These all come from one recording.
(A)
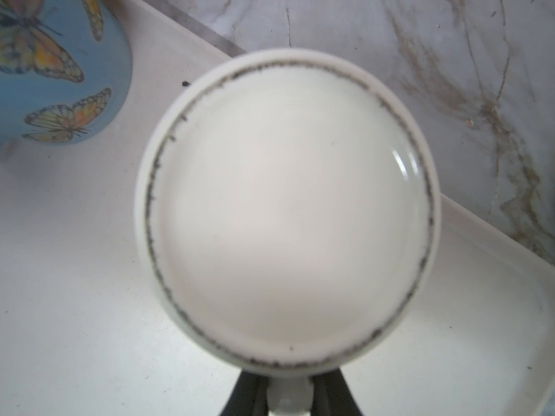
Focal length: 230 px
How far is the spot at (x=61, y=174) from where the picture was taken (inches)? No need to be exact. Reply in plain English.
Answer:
Estimated at 6 inches.
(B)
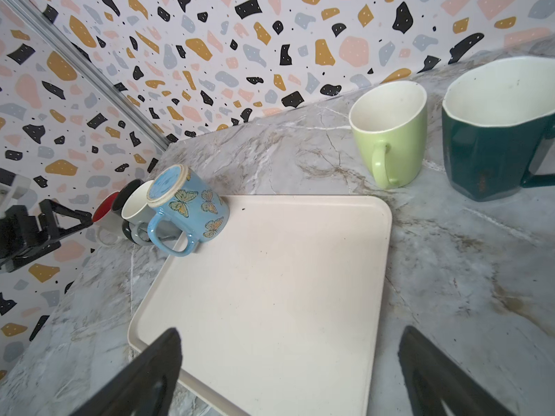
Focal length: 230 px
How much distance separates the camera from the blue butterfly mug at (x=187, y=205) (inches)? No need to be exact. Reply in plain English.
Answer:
Maybe 15 inches.
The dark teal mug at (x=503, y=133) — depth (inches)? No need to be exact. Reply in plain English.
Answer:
About 7 inches.
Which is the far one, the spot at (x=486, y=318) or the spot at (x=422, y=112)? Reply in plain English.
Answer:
The farther one is the spot at (x=422, y=112).
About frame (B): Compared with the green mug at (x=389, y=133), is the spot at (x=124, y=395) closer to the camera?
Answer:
yes
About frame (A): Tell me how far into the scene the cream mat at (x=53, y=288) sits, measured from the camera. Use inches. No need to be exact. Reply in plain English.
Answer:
Estimated at 6 inches.
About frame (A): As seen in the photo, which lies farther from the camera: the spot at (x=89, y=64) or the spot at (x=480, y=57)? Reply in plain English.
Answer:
I'd go with the spot at (x=480, y=57).
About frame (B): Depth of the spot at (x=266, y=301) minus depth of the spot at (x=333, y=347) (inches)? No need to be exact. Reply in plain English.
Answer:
By about 3 inches.
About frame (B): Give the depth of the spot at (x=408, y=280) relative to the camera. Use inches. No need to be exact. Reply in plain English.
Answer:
Depth: 10 inches.
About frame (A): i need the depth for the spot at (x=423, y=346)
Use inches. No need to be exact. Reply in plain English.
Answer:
The camera is 5 inches from the spot at (x=423, y=346).
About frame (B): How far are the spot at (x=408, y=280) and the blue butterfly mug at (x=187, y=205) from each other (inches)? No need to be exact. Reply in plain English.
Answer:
About 13 inches apart.
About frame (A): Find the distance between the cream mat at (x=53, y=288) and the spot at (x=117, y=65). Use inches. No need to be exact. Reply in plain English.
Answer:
Approximately 5 inches.
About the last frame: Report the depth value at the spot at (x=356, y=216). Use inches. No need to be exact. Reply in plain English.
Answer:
Its depth is about 12 inches.
